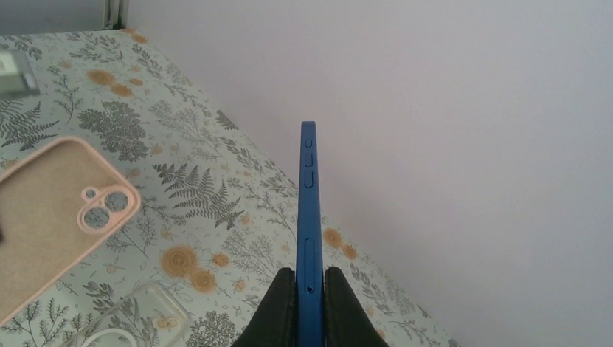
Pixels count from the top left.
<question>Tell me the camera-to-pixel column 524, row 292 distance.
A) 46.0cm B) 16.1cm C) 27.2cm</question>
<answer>A</answer>
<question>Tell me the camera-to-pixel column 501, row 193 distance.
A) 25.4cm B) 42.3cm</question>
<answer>B</answer>
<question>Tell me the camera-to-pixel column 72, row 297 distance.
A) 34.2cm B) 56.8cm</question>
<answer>A</answer>
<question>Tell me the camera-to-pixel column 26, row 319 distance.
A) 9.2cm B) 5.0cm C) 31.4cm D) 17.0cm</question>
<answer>C</answer>
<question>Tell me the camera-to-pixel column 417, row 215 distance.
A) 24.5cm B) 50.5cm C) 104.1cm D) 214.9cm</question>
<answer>B</answer>
